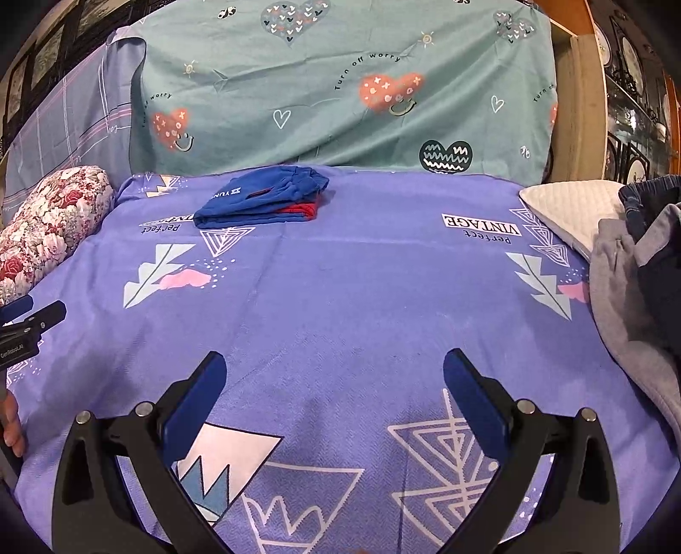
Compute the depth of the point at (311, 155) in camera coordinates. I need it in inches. Maybe 22.6 in.
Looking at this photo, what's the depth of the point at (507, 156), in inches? Depth: 21.5 in.
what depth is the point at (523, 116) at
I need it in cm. Roughly 47.4 cm from the viewpoint.
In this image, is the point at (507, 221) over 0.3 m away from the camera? yes
